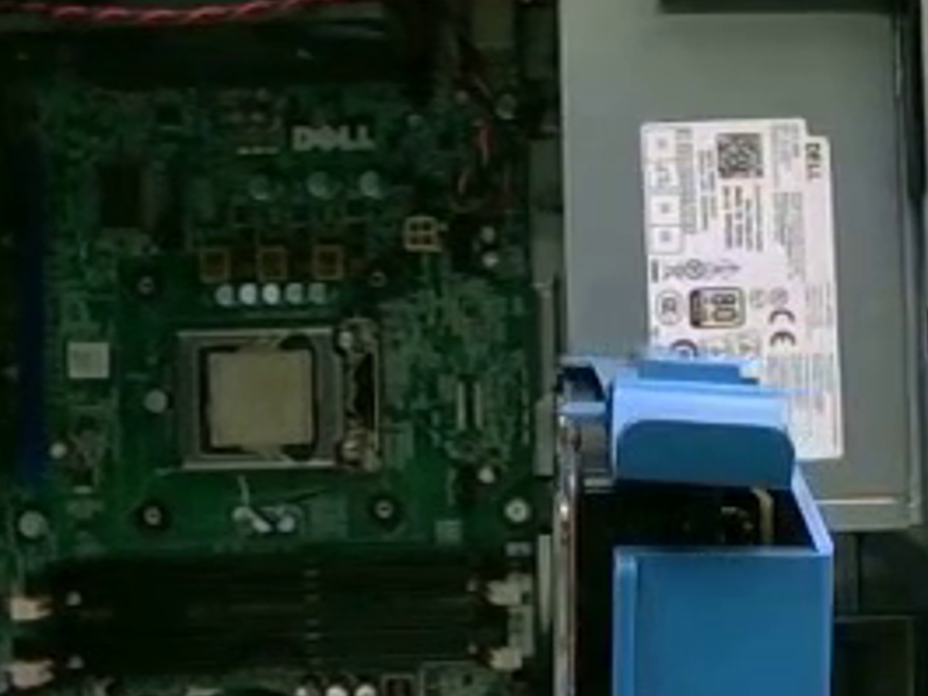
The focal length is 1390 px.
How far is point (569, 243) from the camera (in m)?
0.312
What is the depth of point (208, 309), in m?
0.446
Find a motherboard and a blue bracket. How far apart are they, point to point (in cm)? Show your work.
Motherboard: pixel (166, 320), depth ≈ 44.7 cm
Blue bracket: pixel (716, 624), depth ≈ 12.4 cm
Difference across the image ≈ 14.8 cm
Depth difference = 44.7 − 12.4 = 32.3 cm
Straight-line distance = √(difference across the image² + depth difference²) = √(14.8² + 32.3²) = 35.5 cm
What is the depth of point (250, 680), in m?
0.442
